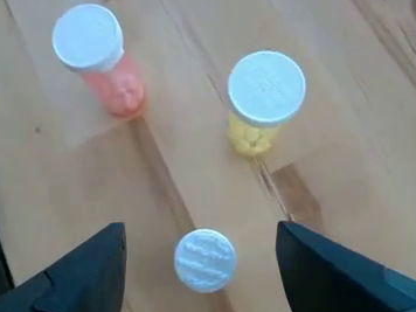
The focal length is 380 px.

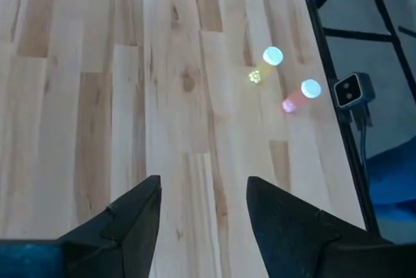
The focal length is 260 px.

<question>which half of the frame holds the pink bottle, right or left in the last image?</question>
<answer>right</answer>
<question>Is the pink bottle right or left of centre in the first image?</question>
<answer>left</answer>
